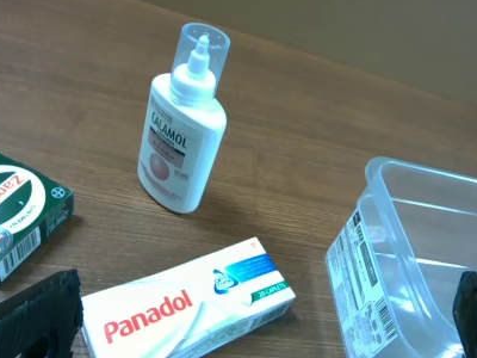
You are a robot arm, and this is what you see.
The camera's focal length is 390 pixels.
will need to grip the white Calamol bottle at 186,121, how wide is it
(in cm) 5.6 cm wide.
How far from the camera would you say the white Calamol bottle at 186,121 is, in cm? It's about 24.5 cm away.
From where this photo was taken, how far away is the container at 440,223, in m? Its depth is about 0.301 m.
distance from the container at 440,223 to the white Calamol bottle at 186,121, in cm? Estimated: 20.8 cm.
